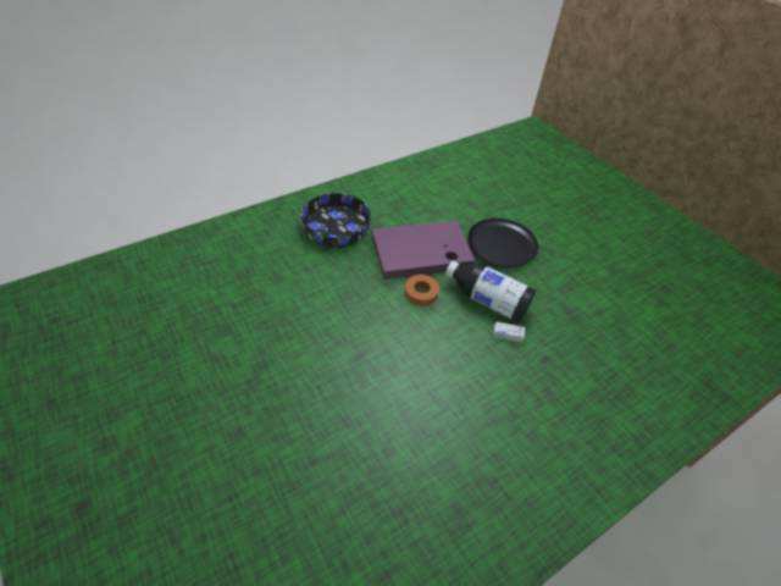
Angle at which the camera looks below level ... 48°
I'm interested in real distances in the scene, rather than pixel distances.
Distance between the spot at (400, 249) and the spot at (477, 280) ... 18.0 centimetres
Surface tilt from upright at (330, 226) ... 90°
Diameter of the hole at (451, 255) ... 2.6 centimetres
